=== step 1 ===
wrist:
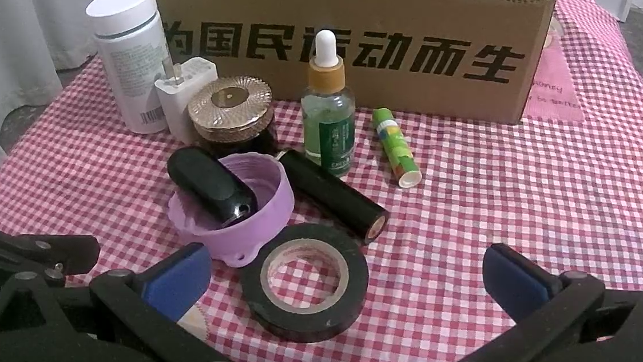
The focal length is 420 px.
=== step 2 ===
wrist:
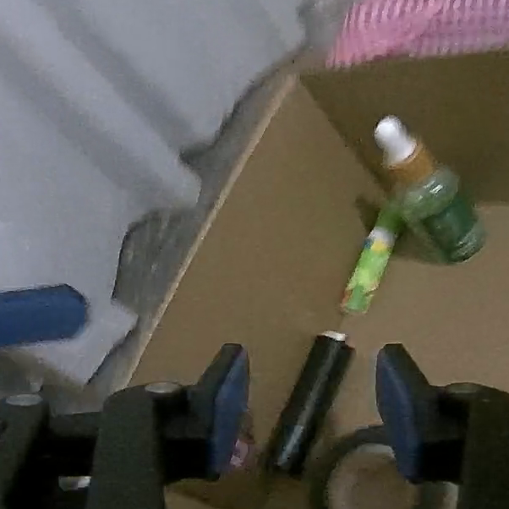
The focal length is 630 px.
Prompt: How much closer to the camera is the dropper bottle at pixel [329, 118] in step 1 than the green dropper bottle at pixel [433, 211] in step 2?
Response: 3.3 in

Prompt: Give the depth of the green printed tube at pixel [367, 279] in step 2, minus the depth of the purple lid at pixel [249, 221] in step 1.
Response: 6.5 in

